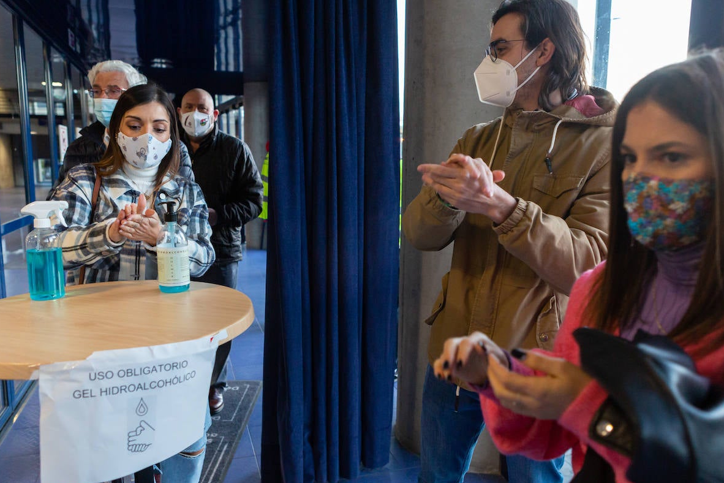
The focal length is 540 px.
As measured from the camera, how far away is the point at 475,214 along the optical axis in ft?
4.57

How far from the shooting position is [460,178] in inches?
44.5

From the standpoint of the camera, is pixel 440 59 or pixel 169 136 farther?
pixel 440 59

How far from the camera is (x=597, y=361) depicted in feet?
1.77

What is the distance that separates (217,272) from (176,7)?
2980 mm

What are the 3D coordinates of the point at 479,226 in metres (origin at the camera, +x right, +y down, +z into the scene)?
(0.31, -0.04, 1.39)

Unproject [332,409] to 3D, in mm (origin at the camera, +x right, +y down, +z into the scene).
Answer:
(-119, 692, 2202)

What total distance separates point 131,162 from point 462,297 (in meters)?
1.12

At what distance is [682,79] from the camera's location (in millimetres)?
643

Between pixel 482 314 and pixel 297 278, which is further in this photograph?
pixel 297 278

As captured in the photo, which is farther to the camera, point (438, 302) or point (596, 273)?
point (438, 302)

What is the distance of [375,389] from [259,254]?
604 cm

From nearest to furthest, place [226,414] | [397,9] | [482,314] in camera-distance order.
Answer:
1. [482,314]
2. [397,9]
3. [226,414]

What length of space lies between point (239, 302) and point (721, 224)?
3.74 ft

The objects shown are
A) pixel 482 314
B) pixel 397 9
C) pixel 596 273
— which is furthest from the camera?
pixel 397 9

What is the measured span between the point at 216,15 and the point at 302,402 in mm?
3948

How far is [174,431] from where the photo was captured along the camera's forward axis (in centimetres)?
107

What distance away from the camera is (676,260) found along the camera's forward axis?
70 cm

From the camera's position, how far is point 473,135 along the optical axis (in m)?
1.49

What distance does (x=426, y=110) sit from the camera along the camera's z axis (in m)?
2.24

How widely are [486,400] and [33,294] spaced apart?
1.24 m

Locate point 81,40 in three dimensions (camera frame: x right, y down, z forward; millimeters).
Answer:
(-2990, -2143, 5829)

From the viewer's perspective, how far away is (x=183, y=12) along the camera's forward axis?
15.6 ft
